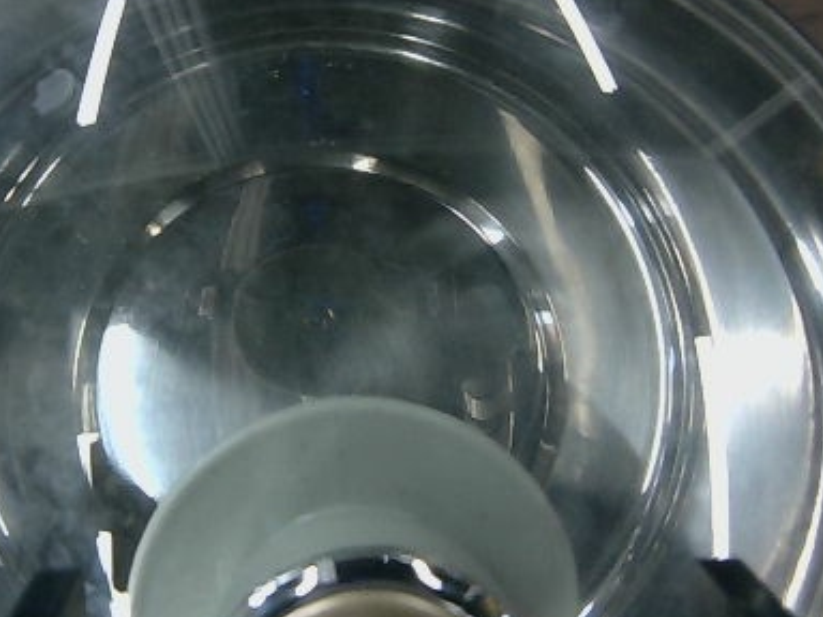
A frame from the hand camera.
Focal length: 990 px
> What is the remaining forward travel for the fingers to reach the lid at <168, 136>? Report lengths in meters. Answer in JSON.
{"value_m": 0.082}
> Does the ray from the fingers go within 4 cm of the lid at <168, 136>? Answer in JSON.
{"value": false}
